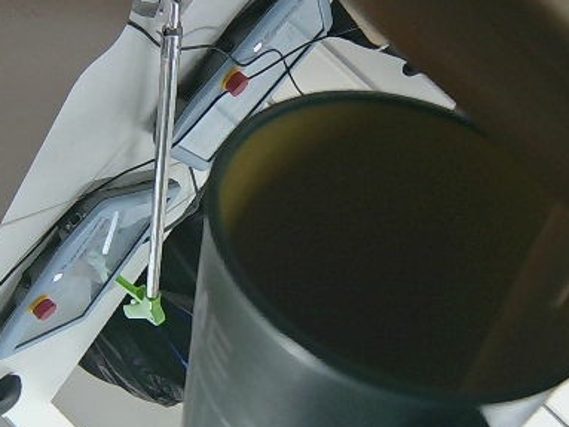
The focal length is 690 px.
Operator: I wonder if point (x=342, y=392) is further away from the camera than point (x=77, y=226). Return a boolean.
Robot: false
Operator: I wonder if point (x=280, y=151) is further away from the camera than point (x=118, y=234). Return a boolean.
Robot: false
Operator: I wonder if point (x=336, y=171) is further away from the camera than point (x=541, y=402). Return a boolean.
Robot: true
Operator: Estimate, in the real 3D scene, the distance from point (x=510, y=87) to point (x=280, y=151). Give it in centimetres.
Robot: 4.7
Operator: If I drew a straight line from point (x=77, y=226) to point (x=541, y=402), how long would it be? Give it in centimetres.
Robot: 80.0
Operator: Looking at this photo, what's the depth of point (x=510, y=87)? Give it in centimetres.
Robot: 10.7
